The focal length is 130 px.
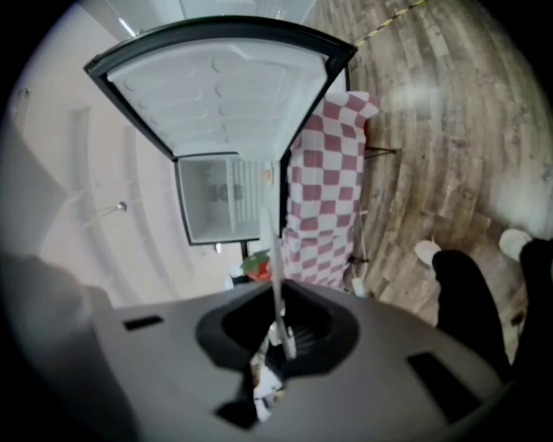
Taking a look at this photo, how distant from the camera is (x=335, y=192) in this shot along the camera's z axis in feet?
1.684

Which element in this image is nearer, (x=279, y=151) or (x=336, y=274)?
(x=279, y=151)

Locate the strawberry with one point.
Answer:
(257, 266)

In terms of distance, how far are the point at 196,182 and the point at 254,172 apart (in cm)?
30.7

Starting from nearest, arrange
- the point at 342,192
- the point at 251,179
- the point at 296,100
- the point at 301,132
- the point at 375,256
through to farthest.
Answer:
the point at 296,100 → the point at 301,132 → the point at 342,192 → the point at 251,179 → the point at 375,256

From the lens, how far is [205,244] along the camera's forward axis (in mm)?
547

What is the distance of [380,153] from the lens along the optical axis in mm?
727

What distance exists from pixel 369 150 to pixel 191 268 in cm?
532.7

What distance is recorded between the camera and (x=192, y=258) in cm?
388.7

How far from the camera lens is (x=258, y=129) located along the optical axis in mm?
318

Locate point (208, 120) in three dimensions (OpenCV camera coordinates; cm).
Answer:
(-17.1, -24.0, 25.2)

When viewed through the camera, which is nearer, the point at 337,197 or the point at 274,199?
the point at 337,197

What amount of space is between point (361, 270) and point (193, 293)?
4882mm

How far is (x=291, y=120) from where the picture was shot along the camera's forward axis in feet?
0.890

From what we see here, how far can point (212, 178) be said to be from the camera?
0.642m

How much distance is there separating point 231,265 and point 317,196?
400.7cm

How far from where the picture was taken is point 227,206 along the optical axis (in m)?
0.713

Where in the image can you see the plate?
(275,258)

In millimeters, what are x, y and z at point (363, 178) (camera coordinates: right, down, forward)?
(683, -322, 919)
